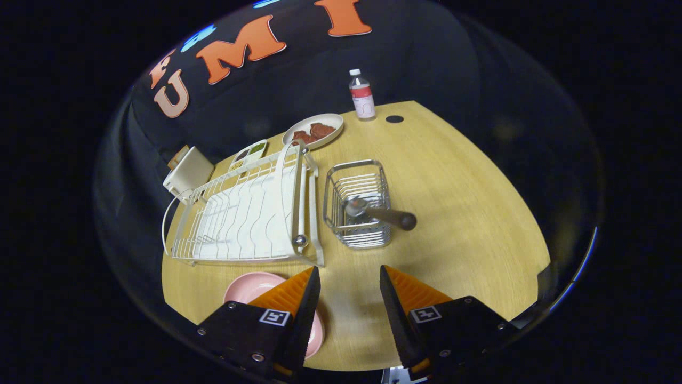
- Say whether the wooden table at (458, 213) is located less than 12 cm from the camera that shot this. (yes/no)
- No.
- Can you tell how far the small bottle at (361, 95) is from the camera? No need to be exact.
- Its depth is about 40 cm.
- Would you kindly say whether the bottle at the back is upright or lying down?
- It is upright.
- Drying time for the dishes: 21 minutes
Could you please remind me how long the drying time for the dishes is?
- The drying time for the dishes is 21 minutes.
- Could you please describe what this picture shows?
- A gripper reaches toward a table with a white dish rack, a basket holding a utensil, some plates and a bottle, with colourful letters on the dark backdrop.
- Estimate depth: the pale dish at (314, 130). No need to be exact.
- 48 cm, roughly.
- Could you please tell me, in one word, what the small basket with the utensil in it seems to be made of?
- Metal
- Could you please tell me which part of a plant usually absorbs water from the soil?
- The roots usually absorb water from the soil.
